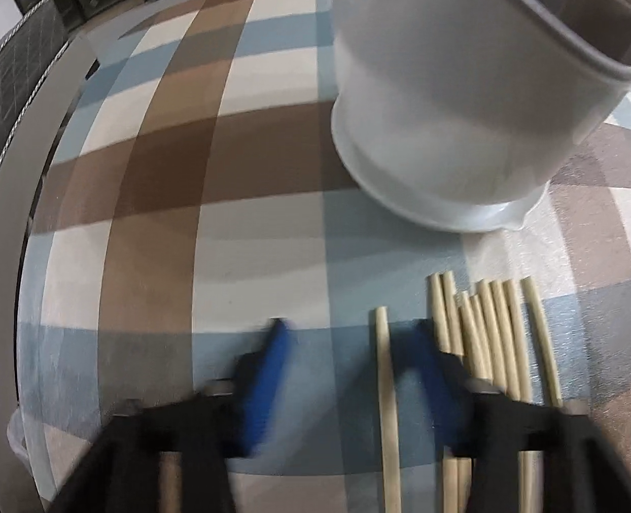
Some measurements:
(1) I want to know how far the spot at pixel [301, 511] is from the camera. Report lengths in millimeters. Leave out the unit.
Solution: 105
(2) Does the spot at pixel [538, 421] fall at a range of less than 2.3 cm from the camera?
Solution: No
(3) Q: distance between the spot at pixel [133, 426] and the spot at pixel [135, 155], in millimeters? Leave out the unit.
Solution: 177
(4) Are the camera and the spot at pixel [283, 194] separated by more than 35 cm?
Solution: No
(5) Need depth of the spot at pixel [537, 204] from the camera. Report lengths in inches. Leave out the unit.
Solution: 5.5
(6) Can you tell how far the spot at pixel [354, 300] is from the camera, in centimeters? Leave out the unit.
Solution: 13.5
